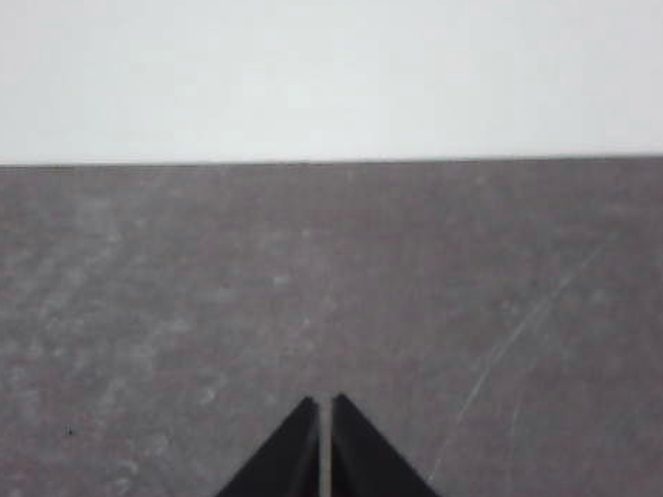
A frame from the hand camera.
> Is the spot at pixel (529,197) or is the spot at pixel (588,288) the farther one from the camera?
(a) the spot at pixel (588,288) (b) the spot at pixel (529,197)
b
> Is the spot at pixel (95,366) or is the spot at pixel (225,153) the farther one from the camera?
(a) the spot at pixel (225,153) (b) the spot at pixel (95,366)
a
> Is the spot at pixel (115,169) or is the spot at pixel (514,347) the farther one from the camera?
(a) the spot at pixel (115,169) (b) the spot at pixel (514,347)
a
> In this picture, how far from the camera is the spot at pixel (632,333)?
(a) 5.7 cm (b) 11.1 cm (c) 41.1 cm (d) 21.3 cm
c
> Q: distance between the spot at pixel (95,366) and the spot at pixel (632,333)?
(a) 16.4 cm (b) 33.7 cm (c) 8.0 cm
b
